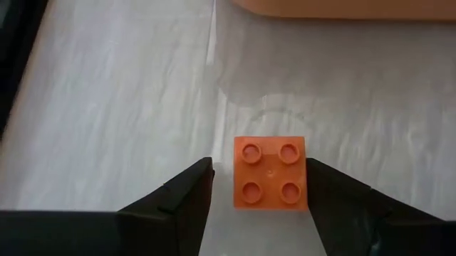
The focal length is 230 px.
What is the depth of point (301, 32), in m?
0.14
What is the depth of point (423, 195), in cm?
11.1
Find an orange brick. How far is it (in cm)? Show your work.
Pixel: (269, 156)
Edges: (234, 173), (306, 173)
Size in pixels = 306 − 234 = 72 px
Actual size ≈ 3.1 cm
Depth = focal length × actual size ÷ size in pixels = 230 × 3.1 ÷ 72 = 9.9 cm
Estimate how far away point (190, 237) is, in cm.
7.4
